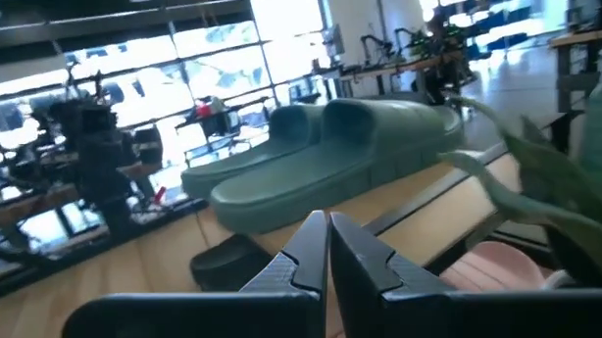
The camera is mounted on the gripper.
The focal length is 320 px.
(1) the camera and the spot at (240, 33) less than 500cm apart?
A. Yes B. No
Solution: A
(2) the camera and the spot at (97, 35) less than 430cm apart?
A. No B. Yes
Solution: B
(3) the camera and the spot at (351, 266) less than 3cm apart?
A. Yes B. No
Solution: B
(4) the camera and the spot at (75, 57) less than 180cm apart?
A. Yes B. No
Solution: B
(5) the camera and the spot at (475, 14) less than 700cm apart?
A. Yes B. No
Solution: A
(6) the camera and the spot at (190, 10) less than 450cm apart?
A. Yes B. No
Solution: A
